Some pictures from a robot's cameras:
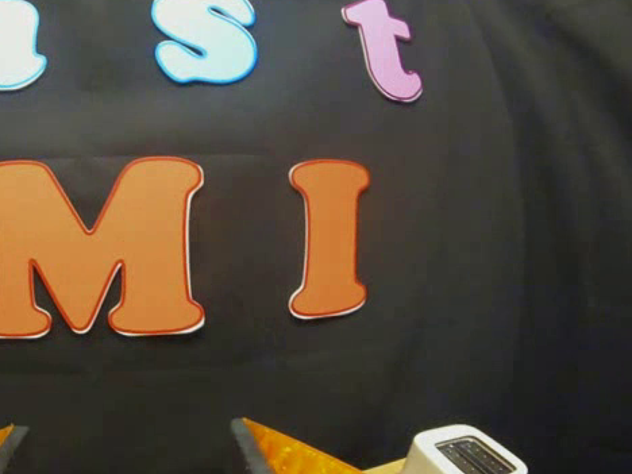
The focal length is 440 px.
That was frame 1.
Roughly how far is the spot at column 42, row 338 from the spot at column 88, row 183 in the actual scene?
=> 28.9 centimeters
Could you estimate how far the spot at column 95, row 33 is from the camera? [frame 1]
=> 57.9 centimeters
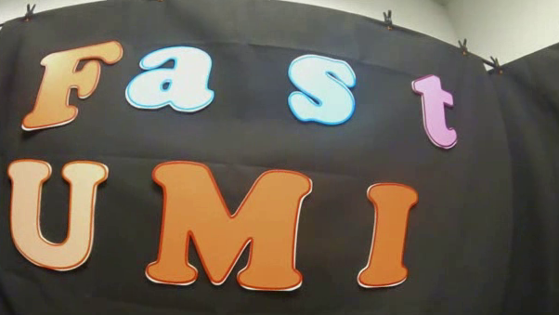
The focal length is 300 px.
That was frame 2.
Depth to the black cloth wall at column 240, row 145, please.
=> 68.5 centimeters
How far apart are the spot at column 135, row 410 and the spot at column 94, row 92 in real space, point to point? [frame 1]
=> 60.9 centimeters
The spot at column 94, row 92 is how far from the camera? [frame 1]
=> 57.8 centimeters
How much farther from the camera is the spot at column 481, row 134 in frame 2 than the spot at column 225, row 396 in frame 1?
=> 16.1 centimeters
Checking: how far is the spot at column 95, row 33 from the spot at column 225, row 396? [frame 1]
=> 74.5 centimeters
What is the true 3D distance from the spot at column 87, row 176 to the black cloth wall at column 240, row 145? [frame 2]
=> 37.7 centimeters
